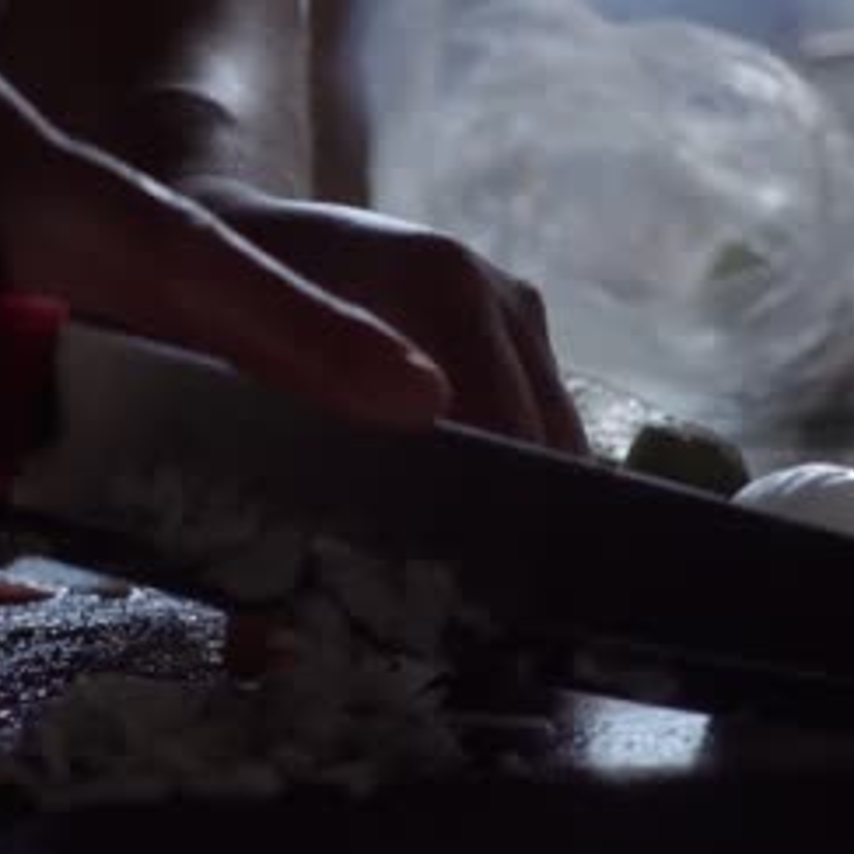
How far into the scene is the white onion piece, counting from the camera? Approximately 91.4 cm.
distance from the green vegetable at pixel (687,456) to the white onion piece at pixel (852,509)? Roughly 9.1 cm.
